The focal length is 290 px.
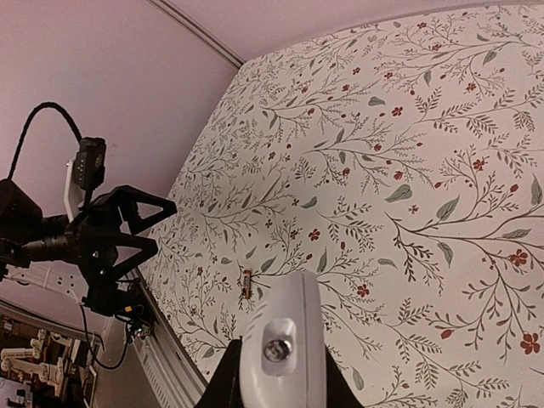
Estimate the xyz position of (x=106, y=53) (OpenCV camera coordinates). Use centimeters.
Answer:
(-47.1, -42.1, 65.3)

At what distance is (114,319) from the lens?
29.25 inches

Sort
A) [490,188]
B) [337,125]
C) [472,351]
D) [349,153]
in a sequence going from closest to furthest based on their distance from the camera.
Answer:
[472,351]
[490,188]
[349,153]
[337,125]

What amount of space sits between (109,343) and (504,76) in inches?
42.07

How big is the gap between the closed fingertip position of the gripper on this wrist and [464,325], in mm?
205

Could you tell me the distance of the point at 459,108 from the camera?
0.938 feet

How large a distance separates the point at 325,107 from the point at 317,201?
0.176m

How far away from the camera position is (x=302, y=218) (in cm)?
39.7

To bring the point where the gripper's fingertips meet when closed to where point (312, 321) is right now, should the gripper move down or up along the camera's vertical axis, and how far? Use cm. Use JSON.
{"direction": "up", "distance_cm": 2.8}

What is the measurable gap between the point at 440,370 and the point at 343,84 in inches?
17.15

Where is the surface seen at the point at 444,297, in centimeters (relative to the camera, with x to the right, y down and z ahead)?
(15.7, 8.7, 22.6)

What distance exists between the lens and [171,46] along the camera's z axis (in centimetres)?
76.3

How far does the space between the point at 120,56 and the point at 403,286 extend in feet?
2.835

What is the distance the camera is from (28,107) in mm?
551

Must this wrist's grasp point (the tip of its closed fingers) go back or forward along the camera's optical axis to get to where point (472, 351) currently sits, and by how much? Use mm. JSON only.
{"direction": "forward", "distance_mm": 92}

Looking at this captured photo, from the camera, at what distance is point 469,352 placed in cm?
18.7

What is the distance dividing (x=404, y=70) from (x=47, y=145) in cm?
83.8

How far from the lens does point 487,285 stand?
7.92 inches

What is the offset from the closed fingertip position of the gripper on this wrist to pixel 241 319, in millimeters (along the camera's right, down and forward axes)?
(-46, 114, 300)

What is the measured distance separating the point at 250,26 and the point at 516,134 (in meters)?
0.705

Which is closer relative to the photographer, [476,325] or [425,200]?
[476,325]

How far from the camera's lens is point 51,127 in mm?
605

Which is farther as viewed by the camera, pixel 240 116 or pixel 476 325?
pixel 240 116

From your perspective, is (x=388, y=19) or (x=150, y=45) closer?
(x=388, y=19)

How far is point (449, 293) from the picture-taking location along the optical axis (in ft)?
0.734

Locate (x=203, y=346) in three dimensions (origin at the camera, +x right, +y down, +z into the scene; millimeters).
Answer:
(-113, 233, 424)

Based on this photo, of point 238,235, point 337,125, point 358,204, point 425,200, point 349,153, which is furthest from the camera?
point 238,235
